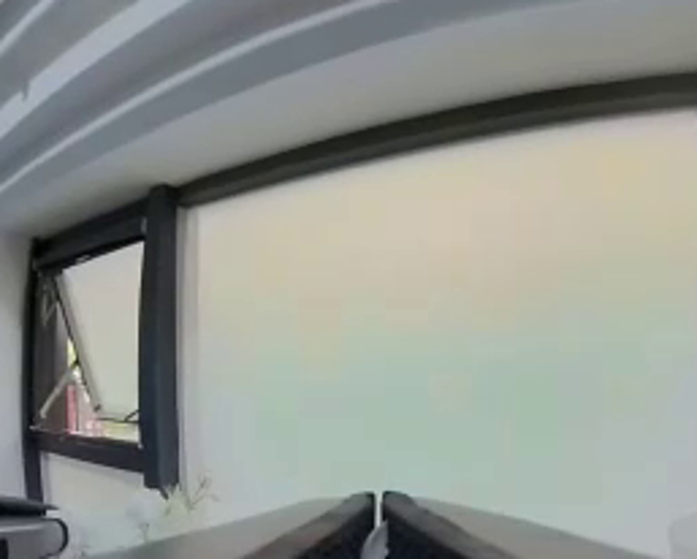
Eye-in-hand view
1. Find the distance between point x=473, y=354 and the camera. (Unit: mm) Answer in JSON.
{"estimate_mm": 872}
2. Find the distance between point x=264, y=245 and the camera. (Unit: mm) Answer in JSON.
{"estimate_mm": 1161}
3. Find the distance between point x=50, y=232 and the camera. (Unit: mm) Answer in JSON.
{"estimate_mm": 1523}
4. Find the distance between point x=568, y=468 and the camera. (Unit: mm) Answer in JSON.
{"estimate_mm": 745}
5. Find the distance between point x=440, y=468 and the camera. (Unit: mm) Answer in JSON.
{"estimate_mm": 864}
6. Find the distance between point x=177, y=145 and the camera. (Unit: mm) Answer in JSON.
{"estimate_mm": 1024}
